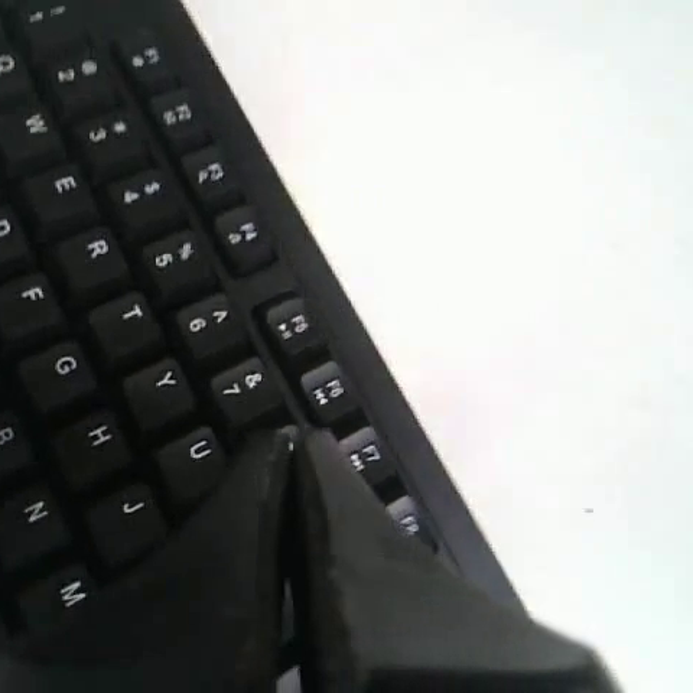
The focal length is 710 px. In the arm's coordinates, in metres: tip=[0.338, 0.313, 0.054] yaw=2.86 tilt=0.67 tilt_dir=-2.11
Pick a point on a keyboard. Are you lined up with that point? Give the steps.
Keyboard: at (81, 289)
Going straight down, the gripper lands at: (238, 519)
Error right in the picture ≈ -0.042 m
Error up in the picture ≈ 0.054 m
Picture right, in the arm's axes = (cos(yaw), sin(yaw)) = (cos(2.86), sin(2.86)) = (-0.961, 0.278)
Picture up, in the arm's axes = (-sin(yaw), cos(yaw)) = (-0.278, -0.961)
Move = error right · picture right + error up · picture up = -0.042 · (-0.961, 0.278) + 0.054 · (-0.278, -0.961) = (0.025, -0.064) m
Target = tip + move = (0.338, 0.313) + (0.025, -0.064) = (0.363, 0.249) m
Length of the move = √(0.025² + (-0.064)²) = 0.069 m
Lined up (within 0.02 m)? 0.069 ≥ 0.02, so no
